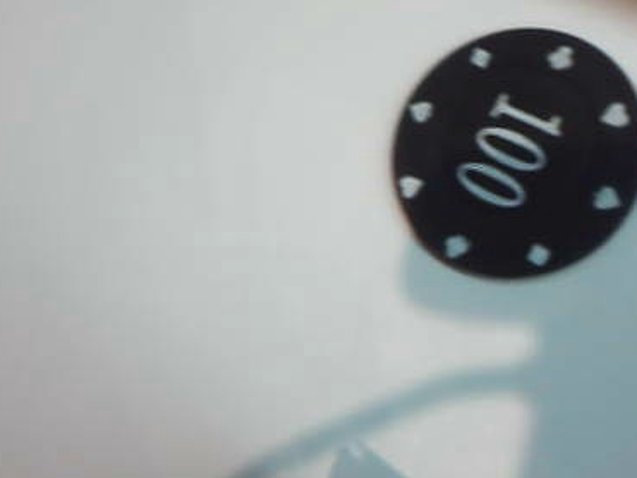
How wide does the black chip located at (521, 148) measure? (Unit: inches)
The black chip located at (521, 148): about 1.5 in.
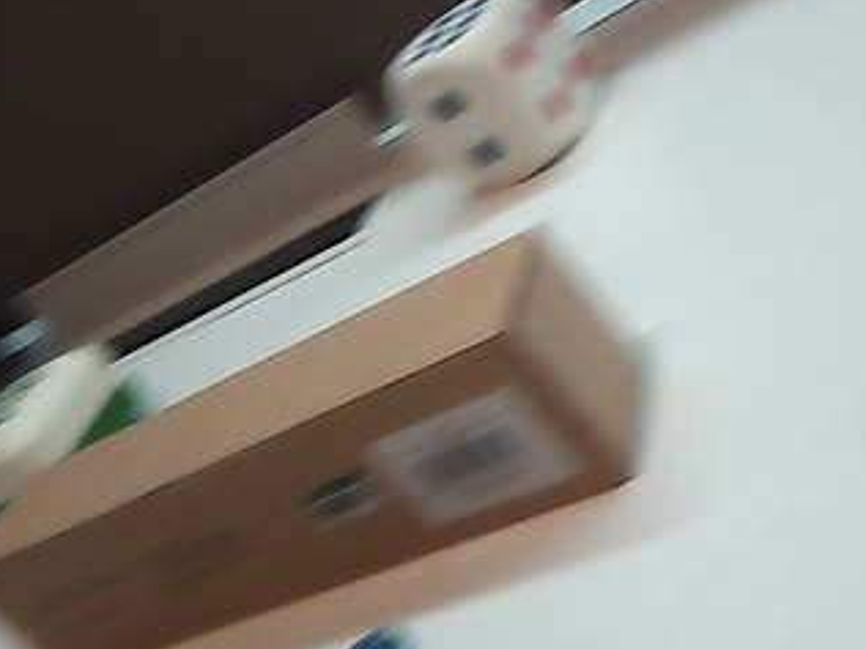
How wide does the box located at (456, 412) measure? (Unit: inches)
The box located at (456, 412): about 3.4 in.
